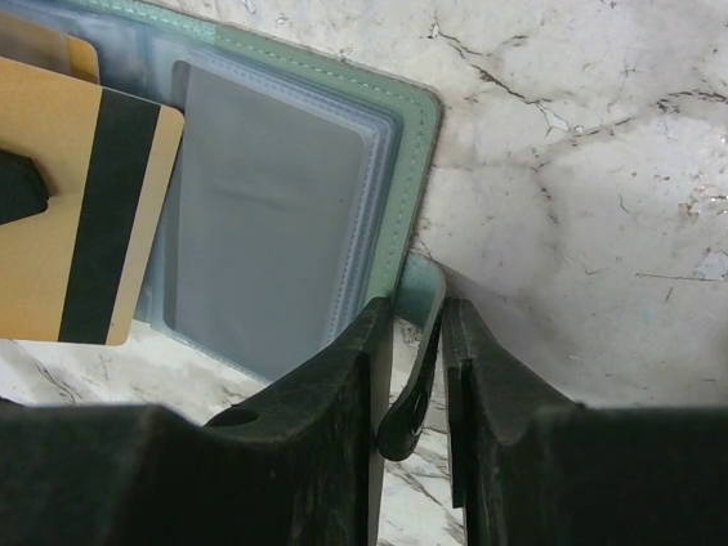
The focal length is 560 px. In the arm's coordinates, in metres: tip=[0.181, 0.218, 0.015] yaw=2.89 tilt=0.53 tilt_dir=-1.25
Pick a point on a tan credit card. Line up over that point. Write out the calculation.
Tan credit card: at (36, 278)
Where the gripper would land: (421, 305)
Offset right in the image ~ -0.100 m
Offset up in the image ~ 0.007 m
Image right, in the arm's axes = (cos(yaw), sin(yaw)) = (cos(2.89), sin(2.89)) = (-0.969, 0.249)
Image up, in the arm's axes = (-sin(yaw), cos(yaw)) = (-0.249, -0.969)
Move = offset right * image right + offset up * image up = -0.100 * (-0.969, 0.249) + 0.007 * (-0.249, -0.969) = (0.095, -0.032) m
New position = tip + move = (0.181, 0.218) + (0.095, -0.032) = (0.276, 0.186) m
Length of the move = sqrt(0.095**2 + (-0.032)**2) = 0.100 m
Lined up before moving (within 0.02 m)? 0.100 >= 0.02, so no
